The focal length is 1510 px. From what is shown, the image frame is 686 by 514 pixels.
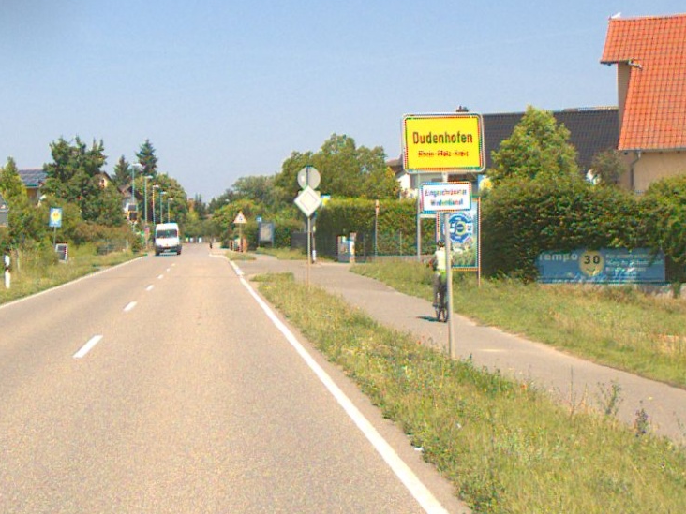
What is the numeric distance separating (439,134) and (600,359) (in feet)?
26.7

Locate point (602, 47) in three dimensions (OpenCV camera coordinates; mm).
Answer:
(10278, -7958, 60765)

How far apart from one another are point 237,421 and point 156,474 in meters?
2.83

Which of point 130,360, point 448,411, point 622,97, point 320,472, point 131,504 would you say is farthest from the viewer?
point 622,97

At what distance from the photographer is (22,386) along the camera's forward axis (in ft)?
52.0

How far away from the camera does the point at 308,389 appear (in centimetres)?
1562

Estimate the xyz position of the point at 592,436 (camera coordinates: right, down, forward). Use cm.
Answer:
(185, 127, 1136)

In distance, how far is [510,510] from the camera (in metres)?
8.49

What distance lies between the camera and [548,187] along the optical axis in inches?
1855

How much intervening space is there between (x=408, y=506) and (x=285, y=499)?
730 mm

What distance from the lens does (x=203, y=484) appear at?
947cm

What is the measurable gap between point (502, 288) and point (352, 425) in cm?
3529

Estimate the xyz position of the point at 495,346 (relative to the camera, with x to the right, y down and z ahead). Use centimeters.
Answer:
(276, 156, 2766)

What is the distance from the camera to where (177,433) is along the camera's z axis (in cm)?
1197

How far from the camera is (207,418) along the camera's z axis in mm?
13049

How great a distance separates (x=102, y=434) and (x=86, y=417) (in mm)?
1202

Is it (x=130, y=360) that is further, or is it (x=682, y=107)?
(x=682, y=107)

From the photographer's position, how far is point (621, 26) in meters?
61.8

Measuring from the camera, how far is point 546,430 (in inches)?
477

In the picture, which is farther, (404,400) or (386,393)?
(386,393)

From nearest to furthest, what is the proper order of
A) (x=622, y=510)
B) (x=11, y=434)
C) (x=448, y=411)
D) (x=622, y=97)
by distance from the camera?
(x=622, y=510)
(x=11, y=434)
(x=448, y=411)
(x=622, y=97)

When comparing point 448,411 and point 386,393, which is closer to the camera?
point 448,411

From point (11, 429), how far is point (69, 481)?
2.82 m
